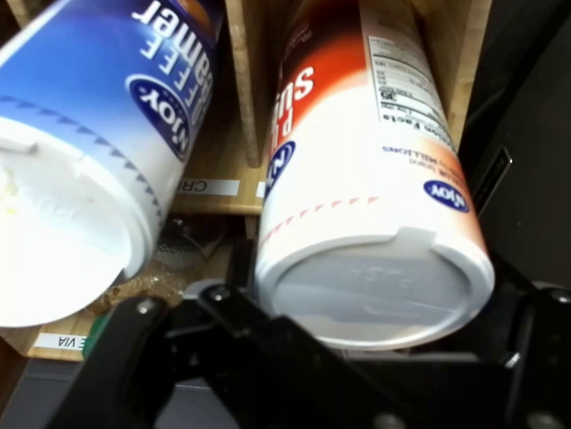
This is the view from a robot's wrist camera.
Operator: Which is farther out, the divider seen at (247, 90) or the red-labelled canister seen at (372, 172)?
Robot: The divider
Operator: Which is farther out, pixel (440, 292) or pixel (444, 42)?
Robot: Pixel (444, 42)
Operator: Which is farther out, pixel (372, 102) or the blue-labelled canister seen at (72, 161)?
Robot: Pixel (372, 102)
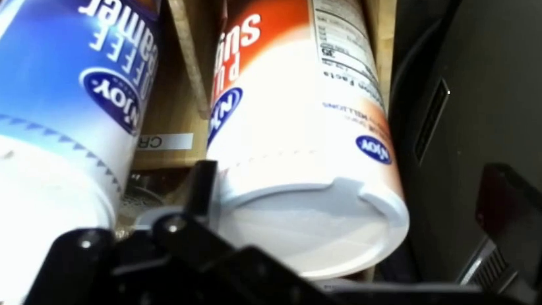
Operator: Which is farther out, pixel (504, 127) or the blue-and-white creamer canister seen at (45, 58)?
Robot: Pixel (504, 127)
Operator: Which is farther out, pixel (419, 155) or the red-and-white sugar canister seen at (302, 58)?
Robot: Pixel (419, 155)
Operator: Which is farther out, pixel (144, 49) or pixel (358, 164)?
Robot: Pixel (144, 49)
